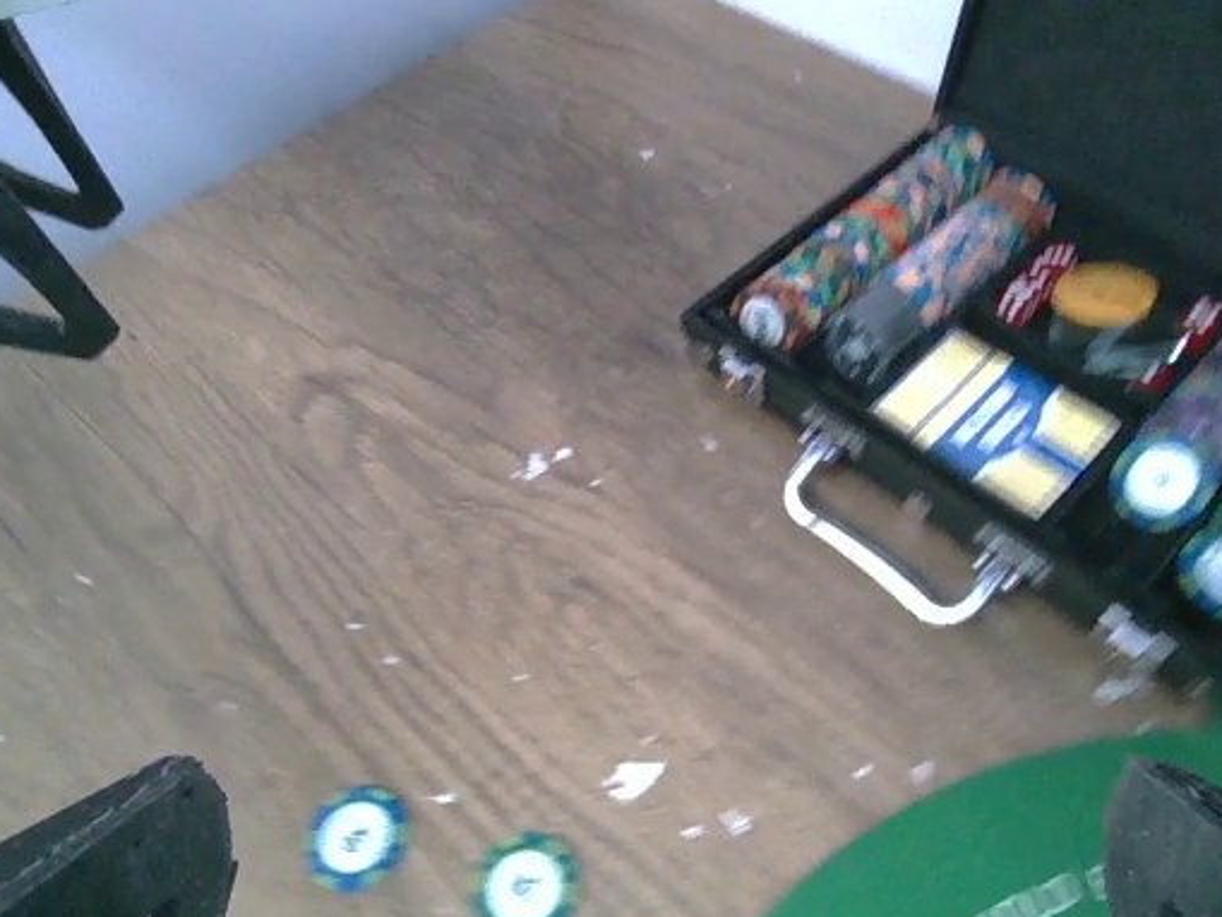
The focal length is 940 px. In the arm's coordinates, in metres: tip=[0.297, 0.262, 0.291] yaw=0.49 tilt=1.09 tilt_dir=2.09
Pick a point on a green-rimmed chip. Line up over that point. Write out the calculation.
Green-rimmed chip: at (526, 882)
Spot straight below the gripper: below the image
Offset right in the image: about -0.069 m
Offset up in the image: about 0.062 m
Image right, in the arm's axes = (cos(yaw), sin(yaw)) = (cos(0.49), sin(0.49)) = (0.882, 0.471)
Image up, in the arm's axes = (-sin(yaw), cos(yaw)) = (-0.471, 0.882)
Move = offset right * image right + offset up * image up = -0.069 * (0.882, 0.471) + 0.062 * (-0.471, 0.882) = (-0.090, 0.022) m
New position = tip + move = (0.297, 0.262) + (-0.090, 0.022) = (0.207, 0.284) m
Length of the move = sqrt((-0.090)^2 + 0.022^2) = 0.093 m
Lined up before moving (within 0.02 m)? 0.093 >= 0.02, so no
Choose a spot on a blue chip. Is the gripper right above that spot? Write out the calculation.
Blue chip: at (356, 841)
Spot straight below the gripper: below the image
Offset right in the image: about -0.138 m
Offset up in the image: about 0.077 m
Image right, in the arm's axes = (cos(yaw), sin(yaw)) = (cos(0.49), sin(0.49)) = (0.882, 0.471)
Image up, in the arm's axes = (-sin(yaw), cos(yaw)) = (-0.471, 0.882)
Move = offset right * image right + offset up * image up = -0.138 * (0.882, 0.471) + 0.077 * (-0.471, 0.882) = (-0.158, 0.003) m
New position = tip + move = (0.297, 0.262) + (-0.158, 0.003) = (0.139, 0.265) m
Length of the move = sqrt((-0.158)^2 + 0.003^2) = 0.158 m
Lined up (within 0.02 m)? 0.158 >= 0.02, so no
